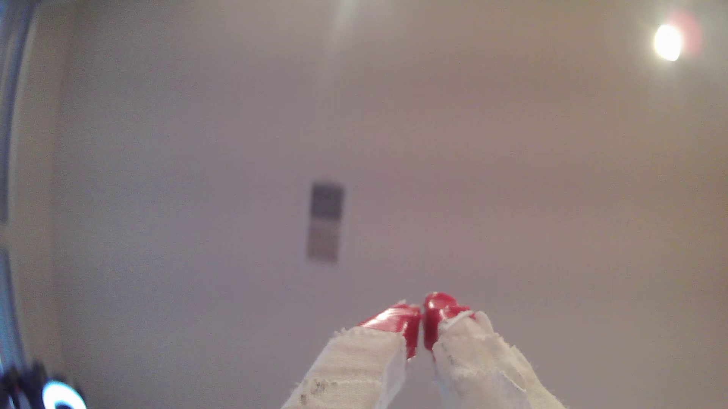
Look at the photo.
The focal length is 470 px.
**Question:** Give the depth of point (319, 318) relative to the camera. Tell me briefly.
**Answer:** Around 1.133m.

**Question:** How far from the camera would you say point (602, 222) is? Tell me briefly.
**Answer:** About 1.033m from the camera.

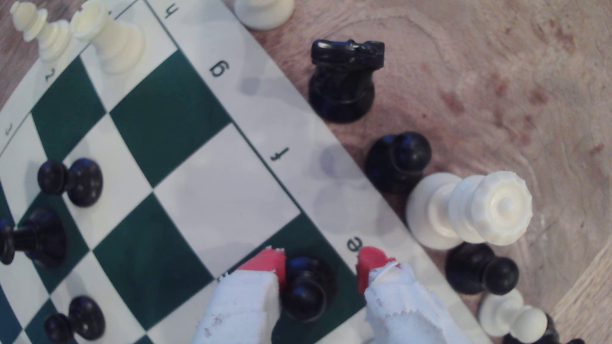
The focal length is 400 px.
**Question:** Give the depth of point (195, 146) relative to the camera. Tell me briefly.
**Answer:** Around 0.128m.

**Question:** How far from the camera would you say point (257, 29) is? Tell me briefly.
**Answer:** About 0.133m from the camera.

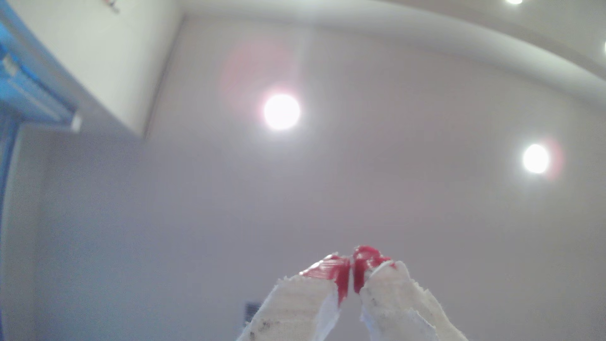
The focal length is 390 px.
**Question:** Give the depth of point (302, 233) relative to the camera. Tell me briefly.
**Answer:** Around 1.085m.

**Question:** How far from the camera would you say point (223, 152) is? Tell me briefly.
**Answer:** About 1.106m from the camera.

